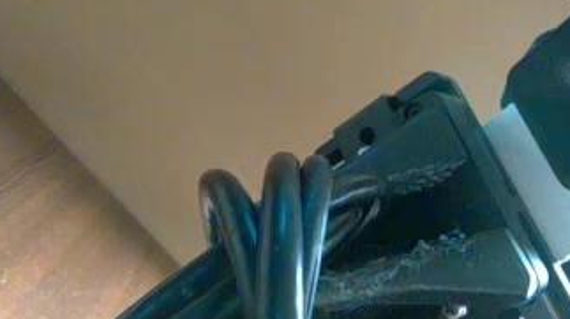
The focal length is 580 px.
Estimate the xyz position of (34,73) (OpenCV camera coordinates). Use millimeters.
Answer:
(-374, -130, 854)

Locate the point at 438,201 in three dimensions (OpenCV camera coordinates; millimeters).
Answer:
(49, 13, 182)

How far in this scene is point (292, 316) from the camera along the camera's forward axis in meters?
0.07

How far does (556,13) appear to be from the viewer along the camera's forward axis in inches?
30.48

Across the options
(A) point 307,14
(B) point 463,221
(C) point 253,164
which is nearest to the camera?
(B) point 463,221

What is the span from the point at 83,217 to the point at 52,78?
0.22 meters

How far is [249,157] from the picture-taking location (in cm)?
87.1

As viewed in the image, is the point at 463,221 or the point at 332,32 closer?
the point at 463,221

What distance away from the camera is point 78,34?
0.83 meters

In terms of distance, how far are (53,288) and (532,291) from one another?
0.62 metres

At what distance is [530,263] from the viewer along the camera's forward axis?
6.45 inches

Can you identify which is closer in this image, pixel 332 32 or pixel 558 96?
pixel 558 96

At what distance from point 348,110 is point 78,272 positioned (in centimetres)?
42.5

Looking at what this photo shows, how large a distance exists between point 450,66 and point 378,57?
0.10 meters

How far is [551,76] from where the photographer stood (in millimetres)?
162

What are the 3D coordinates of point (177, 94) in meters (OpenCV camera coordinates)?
(-0.159, -0.098, 0.850)

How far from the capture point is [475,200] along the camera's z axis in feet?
0.57

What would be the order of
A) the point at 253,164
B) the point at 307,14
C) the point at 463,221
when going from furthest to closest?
the point at 253,164, the point at 307,14, the point at 463,221

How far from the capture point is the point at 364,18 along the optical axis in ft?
2.61

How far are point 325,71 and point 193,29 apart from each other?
0.20m

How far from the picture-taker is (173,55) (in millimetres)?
834
